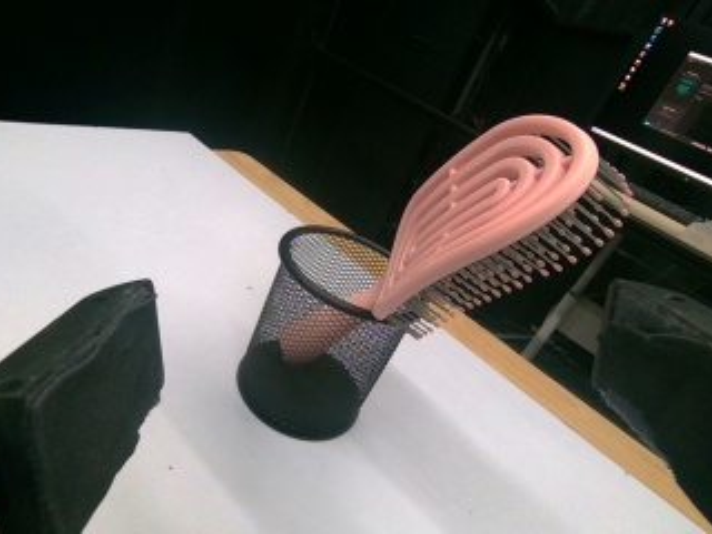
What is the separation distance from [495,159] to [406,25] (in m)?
1.45

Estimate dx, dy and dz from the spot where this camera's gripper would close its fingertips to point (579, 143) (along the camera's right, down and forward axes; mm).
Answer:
(72, -49, 56)

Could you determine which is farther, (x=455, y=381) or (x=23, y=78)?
(x=23, y=78)

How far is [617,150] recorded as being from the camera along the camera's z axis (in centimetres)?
150.5

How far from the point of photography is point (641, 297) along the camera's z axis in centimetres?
8.1

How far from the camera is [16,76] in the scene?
1006 mm

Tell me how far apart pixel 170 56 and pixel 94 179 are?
3.063 feet

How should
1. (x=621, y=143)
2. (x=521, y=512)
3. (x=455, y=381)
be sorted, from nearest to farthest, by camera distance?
(x=521, y=512)
(x=455, y=381)
(x=621, y=143)

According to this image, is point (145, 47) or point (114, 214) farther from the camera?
point (145, 47)

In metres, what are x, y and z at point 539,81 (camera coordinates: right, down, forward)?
(0.633, -0.644, 1.695)

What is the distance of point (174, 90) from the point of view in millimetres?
1273

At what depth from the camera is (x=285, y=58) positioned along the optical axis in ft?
4.59

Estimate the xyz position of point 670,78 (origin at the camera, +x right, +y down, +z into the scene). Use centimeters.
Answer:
(88.7, -53.1, 139.1)

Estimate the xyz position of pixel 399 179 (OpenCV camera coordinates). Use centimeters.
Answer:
(15.1, -31.1, 172.4)

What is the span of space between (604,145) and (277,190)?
4.181ft

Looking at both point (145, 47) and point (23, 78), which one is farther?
point (145, 47)

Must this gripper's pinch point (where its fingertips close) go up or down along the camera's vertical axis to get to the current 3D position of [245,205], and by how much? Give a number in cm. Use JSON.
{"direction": "up", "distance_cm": 7.2}

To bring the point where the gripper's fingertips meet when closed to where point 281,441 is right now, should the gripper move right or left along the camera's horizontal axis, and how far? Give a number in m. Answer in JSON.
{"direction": "left", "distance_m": 0.047}

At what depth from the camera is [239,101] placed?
1412mm

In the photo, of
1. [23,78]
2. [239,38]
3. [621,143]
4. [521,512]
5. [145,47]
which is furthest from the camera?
[621,143]

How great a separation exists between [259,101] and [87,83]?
0.48 meters

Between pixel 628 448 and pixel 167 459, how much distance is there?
0.42 m

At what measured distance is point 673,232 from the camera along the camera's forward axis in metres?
1.07

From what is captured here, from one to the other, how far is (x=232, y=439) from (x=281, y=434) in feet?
0.10

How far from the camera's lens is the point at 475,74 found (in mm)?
1861

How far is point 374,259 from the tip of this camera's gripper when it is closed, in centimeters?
19.7

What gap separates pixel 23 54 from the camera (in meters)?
0.99
